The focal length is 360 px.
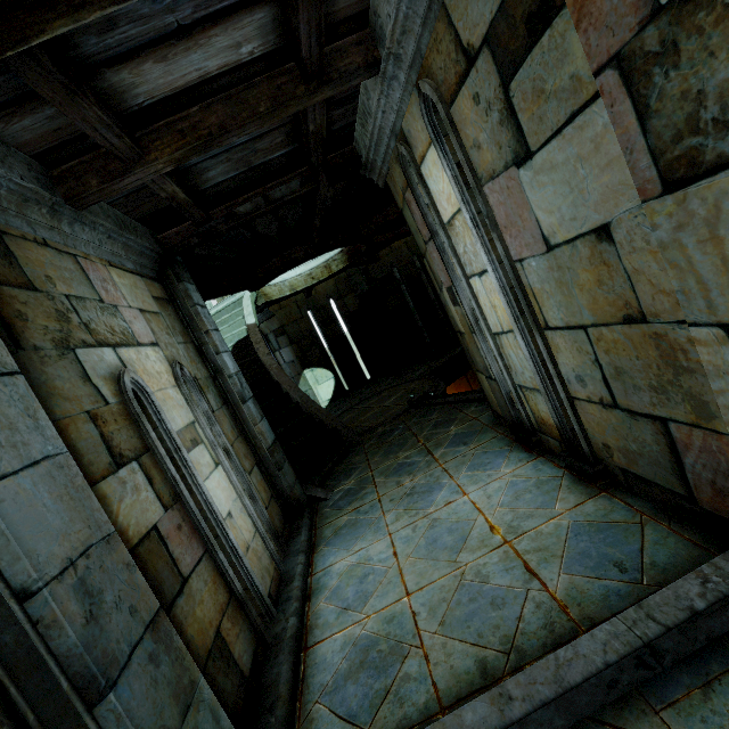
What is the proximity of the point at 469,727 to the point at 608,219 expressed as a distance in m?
2.70

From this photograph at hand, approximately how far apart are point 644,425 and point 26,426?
350 cm

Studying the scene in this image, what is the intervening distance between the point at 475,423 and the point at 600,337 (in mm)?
3470

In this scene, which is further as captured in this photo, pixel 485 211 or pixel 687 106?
pixel 485 211

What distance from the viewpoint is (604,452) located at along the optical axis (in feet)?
9.97

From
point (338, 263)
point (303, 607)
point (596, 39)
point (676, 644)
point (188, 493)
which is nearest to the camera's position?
point (596, 39)

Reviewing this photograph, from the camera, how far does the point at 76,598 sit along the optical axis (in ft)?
4.94

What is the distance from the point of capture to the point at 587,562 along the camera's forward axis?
2.55 m

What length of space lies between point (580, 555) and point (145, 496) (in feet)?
10.2

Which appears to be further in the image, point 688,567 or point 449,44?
point 449,44

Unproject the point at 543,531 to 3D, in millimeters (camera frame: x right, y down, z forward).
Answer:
(1476, 1373, 2998)

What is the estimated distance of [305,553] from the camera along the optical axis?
4.19 meters

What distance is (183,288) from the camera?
4840mm

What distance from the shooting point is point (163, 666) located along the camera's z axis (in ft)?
5.74

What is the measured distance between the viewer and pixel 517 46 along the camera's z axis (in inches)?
78.4

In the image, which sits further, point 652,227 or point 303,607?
point 303,607

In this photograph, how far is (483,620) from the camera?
2498mm

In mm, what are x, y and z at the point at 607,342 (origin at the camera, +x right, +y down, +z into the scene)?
(1600, -146, 2398)

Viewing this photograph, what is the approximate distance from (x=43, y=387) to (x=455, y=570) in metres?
3.19

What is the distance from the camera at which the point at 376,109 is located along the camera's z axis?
3.76 m

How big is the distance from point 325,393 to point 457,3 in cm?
1209

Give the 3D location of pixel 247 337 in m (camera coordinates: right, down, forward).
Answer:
(-2.96, -0.68, 9.23)

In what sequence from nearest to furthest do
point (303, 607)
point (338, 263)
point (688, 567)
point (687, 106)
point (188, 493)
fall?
point (687, 106)
point (688, 567)
point (188, 493)
point (303, 607)
point (338, 263)
